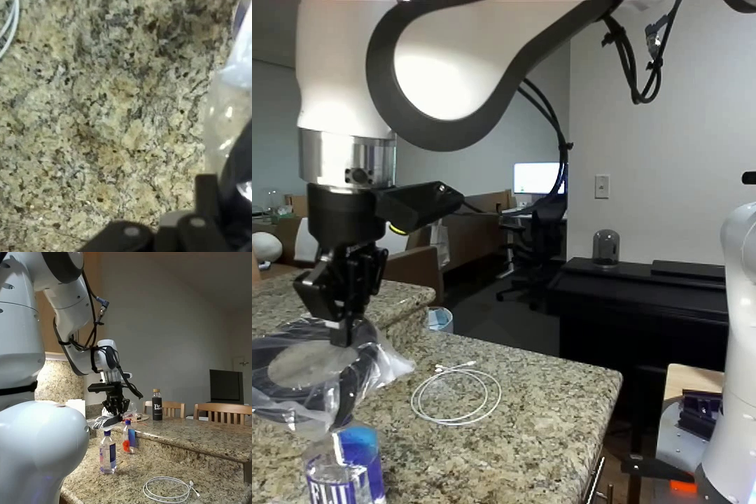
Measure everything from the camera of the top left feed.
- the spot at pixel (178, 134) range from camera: 404 mm
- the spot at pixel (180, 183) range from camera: 426 mm
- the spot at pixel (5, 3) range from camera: 370 mm
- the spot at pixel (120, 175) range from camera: 429 mm
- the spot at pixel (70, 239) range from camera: 463 mm
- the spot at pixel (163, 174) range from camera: 423 mm
